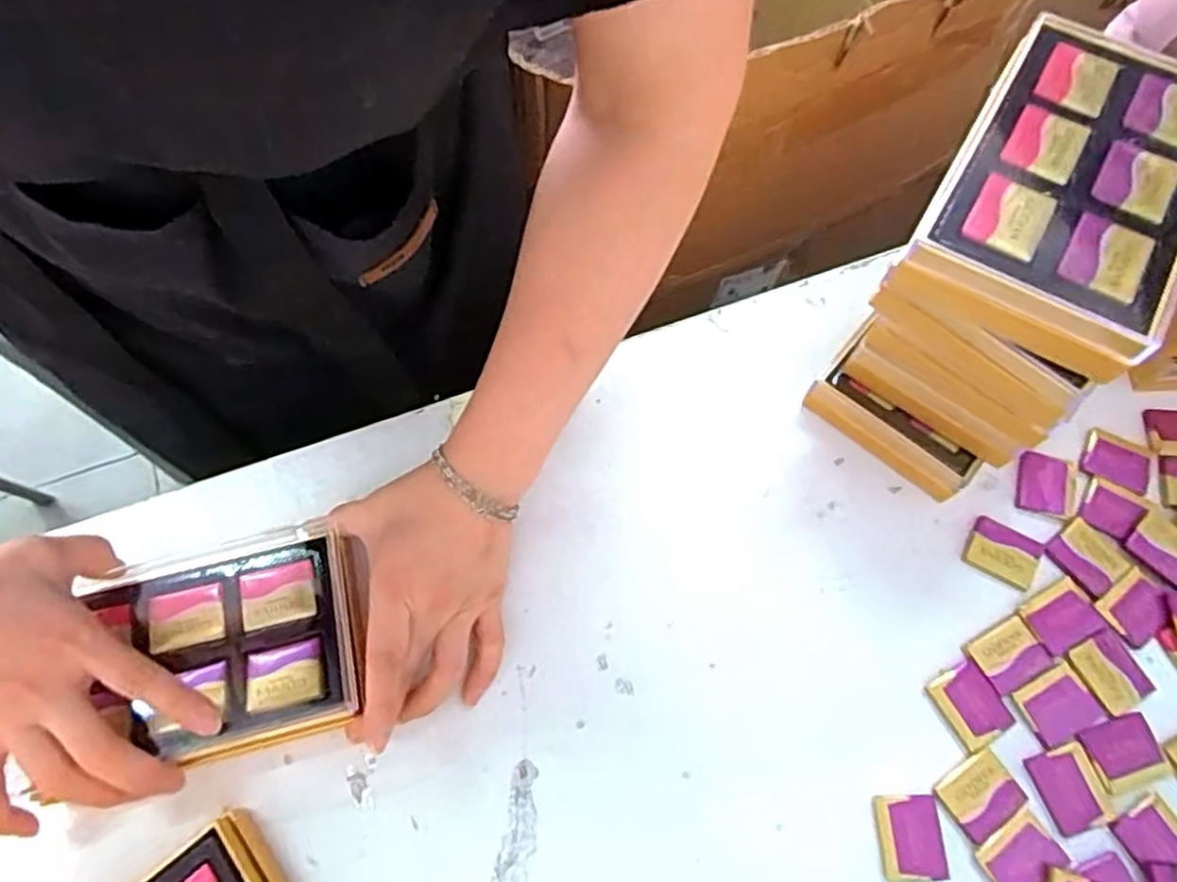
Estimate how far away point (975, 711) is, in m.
0.400
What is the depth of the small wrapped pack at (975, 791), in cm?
38.4
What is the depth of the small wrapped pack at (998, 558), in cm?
43.2
